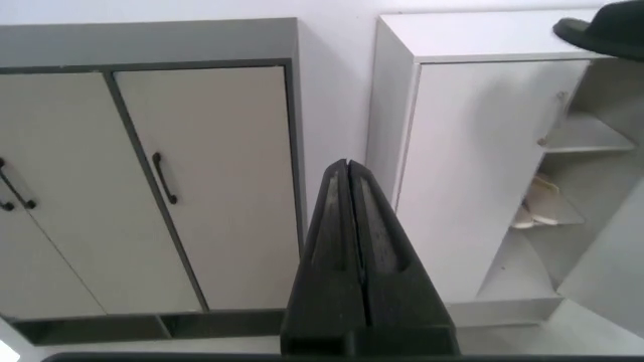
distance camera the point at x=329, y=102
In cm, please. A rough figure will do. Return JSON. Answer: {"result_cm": 78}
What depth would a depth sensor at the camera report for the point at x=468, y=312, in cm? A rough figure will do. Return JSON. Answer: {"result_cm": 96}
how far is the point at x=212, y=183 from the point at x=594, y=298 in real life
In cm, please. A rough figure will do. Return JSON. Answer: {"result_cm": 92}
